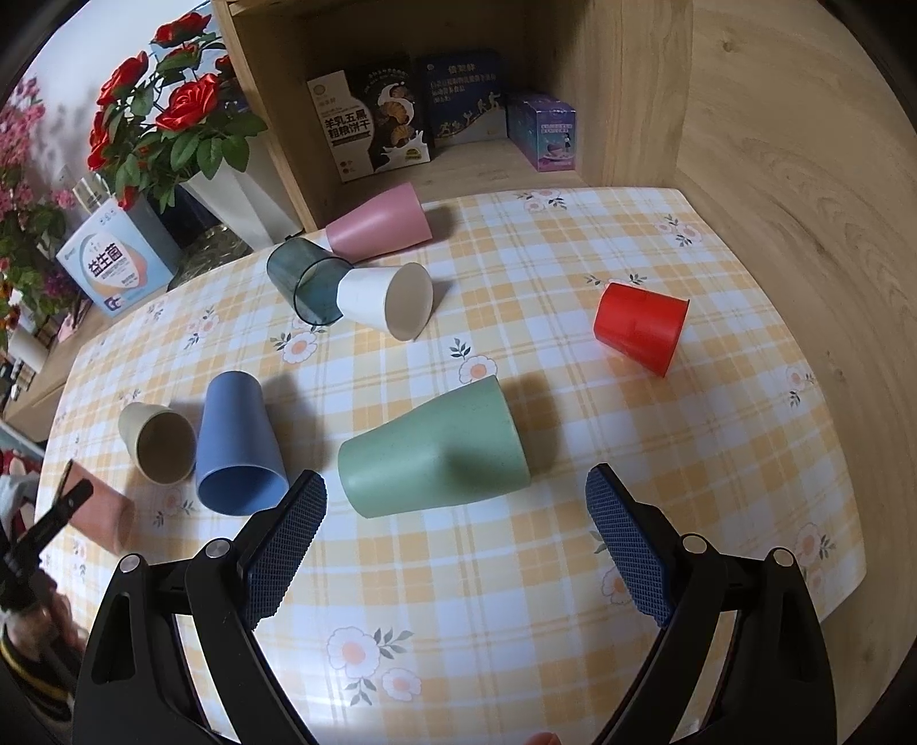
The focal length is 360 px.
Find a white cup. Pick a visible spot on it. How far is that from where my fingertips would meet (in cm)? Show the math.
Where the fingertips would meet: pixel (455, 478), depth ≈ 12.9 cm
White cup: pixel (387, 298), depth ≈ 26.1 cm
Ahead = object depth − fingertip depth = 26.1 − 12.9 = 13.2 cm
Right of the fingertips ≈ -5.1 cm
Down from the fingertips ≈ -9.9 cm
Distance = √(ahead² + right² + down²) = √(13.2² + (-5.1)² + (-9.9)²) = 17.3 cm
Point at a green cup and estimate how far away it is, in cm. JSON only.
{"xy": [453, 451], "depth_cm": 18.1}
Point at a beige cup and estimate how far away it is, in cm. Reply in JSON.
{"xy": [160, 440], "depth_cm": 25.8}
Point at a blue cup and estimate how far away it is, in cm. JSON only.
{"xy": [227, 433], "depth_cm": 20.4}
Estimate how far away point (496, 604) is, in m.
0.187
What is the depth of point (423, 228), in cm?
34.6
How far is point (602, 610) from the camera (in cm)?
17.2
